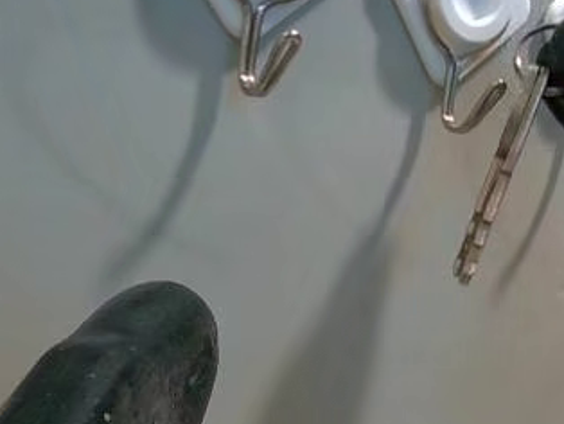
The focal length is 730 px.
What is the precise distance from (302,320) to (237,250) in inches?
1.18

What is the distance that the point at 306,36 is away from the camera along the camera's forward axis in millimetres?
187

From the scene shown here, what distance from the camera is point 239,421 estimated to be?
0.20 meters

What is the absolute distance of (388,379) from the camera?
0.22 metres

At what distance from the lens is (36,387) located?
7.2cm

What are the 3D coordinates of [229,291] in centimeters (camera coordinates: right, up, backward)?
(-1.3, -2.1, -19.2)

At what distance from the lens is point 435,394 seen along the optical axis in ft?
0.77

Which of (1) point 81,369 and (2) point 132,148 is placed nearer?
(1) point 81,369

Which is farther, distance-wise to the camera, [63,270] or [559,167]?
[559,167]

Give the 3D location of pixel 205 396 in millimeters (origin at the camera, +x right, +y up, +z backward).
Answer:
(-10, -25, -99)

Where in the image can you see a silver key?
(502, 185)

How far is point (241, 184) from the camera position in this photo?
0.19 m

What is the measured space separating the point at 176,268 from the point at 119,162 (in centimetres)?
2.9

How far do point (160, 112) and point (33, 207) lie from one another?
3.4 centimetres

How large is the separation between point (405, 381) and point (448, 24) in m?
0.11

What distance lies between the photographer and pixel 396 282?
0.22 m

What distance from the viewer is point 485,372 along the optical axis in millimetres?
245

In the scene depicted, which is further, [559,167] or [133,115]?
[559,167]
